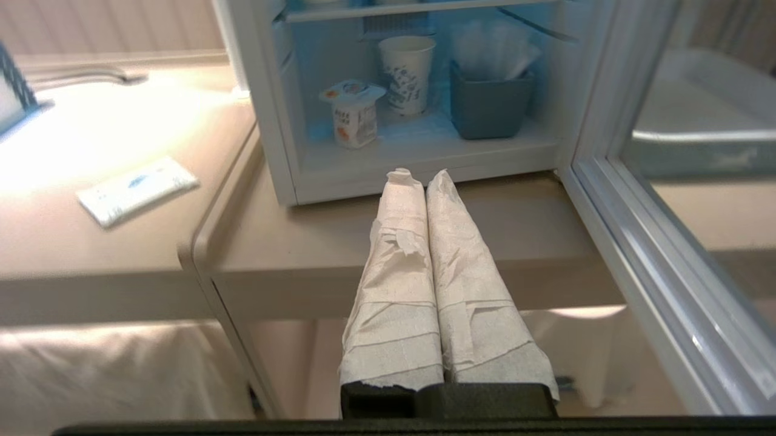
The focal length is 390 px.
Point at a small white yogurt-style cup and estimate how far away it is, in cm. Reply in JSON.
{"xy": [353, 114], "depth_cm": 44.8}
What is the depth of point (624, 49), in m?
0.358
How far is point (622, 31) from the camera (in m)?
0.353
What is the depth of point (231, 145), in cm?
61.0
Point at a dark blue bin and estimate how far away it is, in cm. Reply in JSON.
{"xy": [489, 99], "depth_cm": 44.5}
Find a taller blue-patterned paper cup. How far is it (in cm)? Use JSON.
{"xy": [406, 73], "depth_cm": 50.3}
